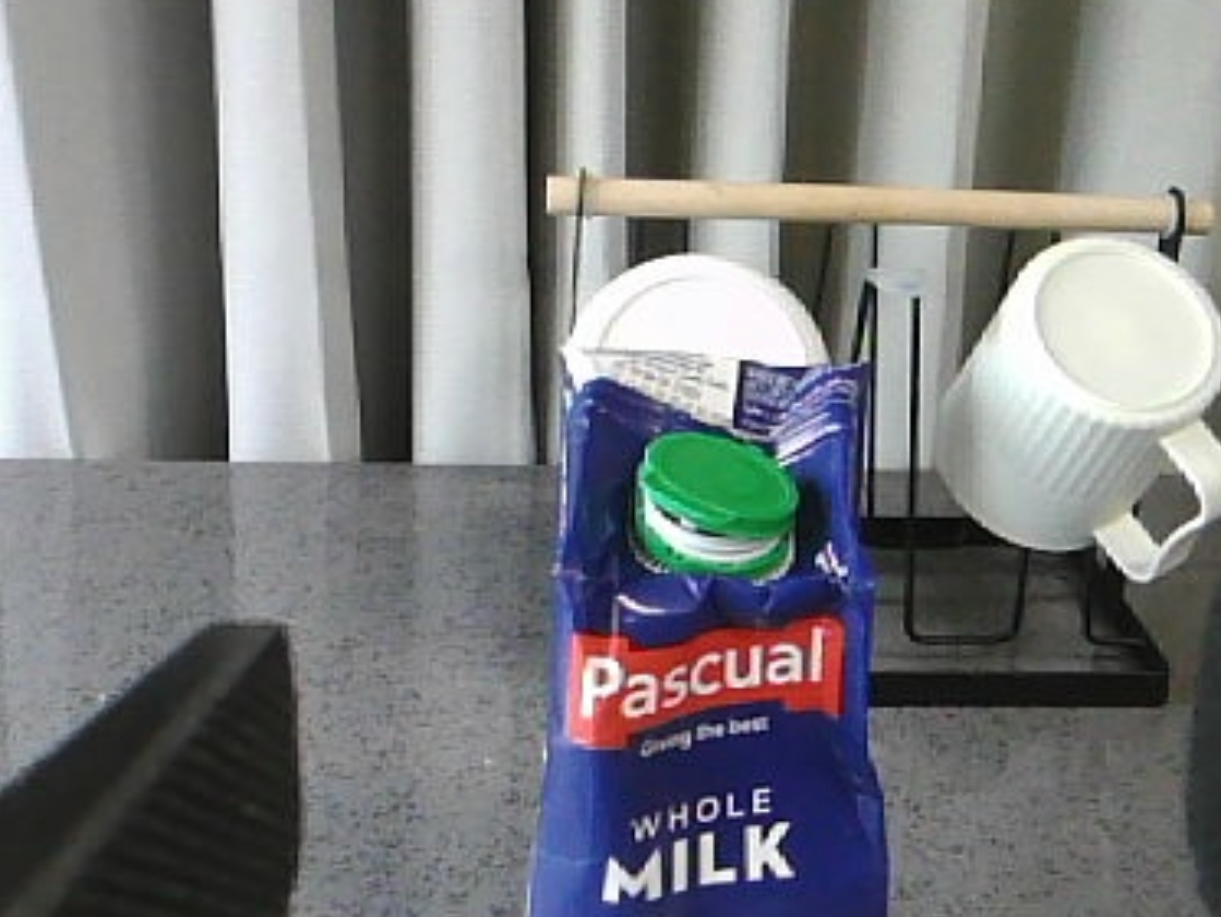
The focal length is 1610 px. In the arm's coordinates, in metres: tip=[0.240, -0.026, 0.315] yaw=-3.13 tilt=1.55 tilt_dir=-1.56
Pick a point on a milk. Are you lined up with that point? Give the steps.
Milk: at (705, 817)
Spot straight below the gripper: below the image
Error right in the image ≈ 0.001 m
Error up in the image ≈ 0.143 m
Image right, in the arm's axes = (cos(yaw), sin(yaw)) = (cos(-3.13), sin(-3.13)) = (-1.000, -0.012)
Image up, in the arm's axes = (-sin(yaw), cos(yaw)) = (0.012, -1.000)
Move = error right · image right + error up · image up = 0.001 · (-1.000, -0.012) + 0.143 · (0.012, -1.000) = (0.001, -0.143) m
Goal = tip + move = (0.240, -0.026) + (0.001, -0.143) = (0.241, -0.169) m
Length of the move = √(0.001² + (-0.143)²) = 0.143 m
Lined up (within 0.02 m)? 0.143 ≥ 0.02, so no
